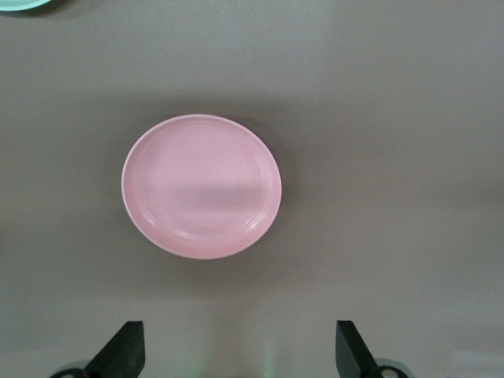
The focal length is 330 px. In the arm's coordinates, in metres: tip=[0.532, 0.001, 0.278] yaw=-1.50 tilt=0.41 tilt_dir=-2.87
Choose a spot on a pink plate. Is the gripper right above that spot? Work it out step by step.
Pink plate: pixel (202, 185)
Where the gripper would land: (233, 151)
Gap right in the image ≈ -0.043 m
Gap up in the image ≈ -0.046 m
Image right, in the arm's axes = (cos(yaw), sin(yaw)) = (cos(-1.50), sin(-1.50)) = (0.071, -0.997)
Image up, in the arm's axes = (-sin(yaw), cos(yaw)) = (0.997, 0.071)
Move = gap right · image right + gap up · image up = -0.043 · (0.071, -0.997) + (-0.046) · (0.997, 0.071) = (-0.049, 0.040) m
New position = tip + move = (0.532, 0.001) + (-0.049, 0.040) = (0.483, 0.041) m
Length of the move = √((-0.049)² + 0.040²) = 0.063 m
Lined up (within 0.02 m)? 0.063 ≥ 0.02, so no
